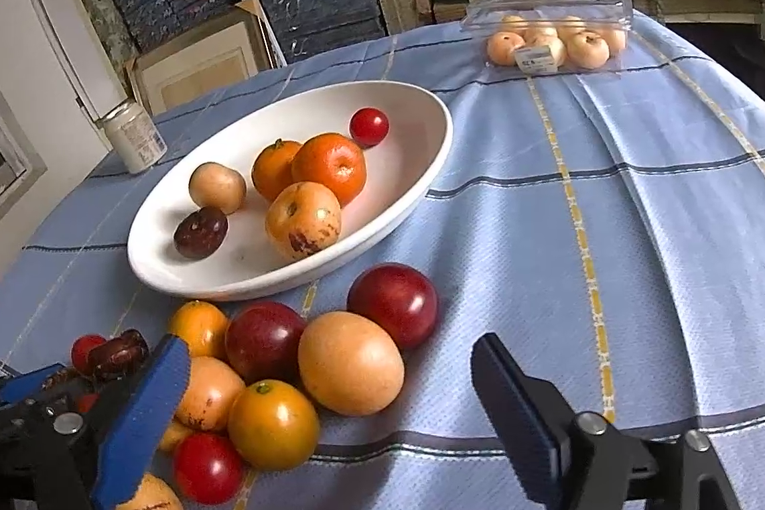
Suppose scene points in front of the lens get negative z values. Which object's z is the maximum of the two, the dark brown fruit at pixel (199, 236) or the cherry tomato at pixel (207, 466)?

The cherry tomato

If you spun the picture half a turn, which of the dark brown fruit at pixel (199, 236) or the cherry tomato at pixel (207, 466) would sit lower in the frame?

The dark brown fruit

If the cherry tomato at pixel (207, 466) were dragged vertically to the bottom of the photo, would the bottom-left quarter contain it?

Yes

